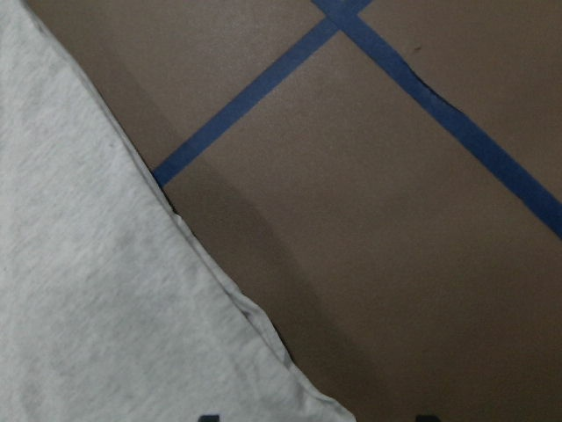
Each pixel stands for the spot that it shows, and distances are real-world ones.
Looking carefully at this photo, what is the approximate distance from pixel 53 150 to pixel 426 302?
0.193m

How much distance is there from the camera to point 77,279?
7.23 inches

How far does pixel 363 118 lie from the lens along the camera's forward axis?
0.588ft

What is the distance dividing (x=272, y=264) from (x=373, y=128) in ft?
0.242

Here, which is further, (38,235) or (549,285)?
(38,235)

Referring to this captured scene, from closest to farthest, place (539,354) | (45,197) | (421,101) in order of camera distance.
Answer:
(539,354) < (421,101) < (45,197)

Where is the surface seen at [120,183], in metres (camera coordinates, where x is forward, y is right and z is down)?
(0.189, -0.075, -0.012)

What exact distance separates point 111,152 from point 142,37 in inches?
2.63

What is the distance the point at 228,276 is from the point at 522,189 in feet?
0.413

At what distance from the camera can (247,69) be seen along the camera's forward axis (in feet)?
0.646

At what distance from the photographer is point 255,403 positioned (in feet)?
0.533

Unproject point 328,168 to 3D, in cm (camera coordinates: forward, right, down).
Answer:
(17.9, 2.1, -1.8)

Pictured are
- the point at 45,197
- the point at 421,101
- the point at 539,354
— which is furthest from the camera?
the point at 45,197

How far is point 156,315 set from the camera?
17.6 centimetres

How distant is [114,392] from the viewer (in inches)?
6.87

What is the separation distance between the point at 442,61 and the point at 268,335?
0.455 ft

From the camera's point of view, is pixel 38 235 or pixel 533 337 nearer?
pixel 533 337

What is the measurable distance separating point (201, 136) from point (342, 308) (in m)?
0.103

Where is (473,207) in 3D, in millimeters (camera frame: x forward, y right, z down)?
(163, 77, -1)

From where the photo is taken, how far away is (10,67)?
0.224 meters

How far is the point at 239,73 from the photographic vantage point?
0.648 ft

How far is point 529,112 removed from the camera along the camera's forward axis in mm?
164
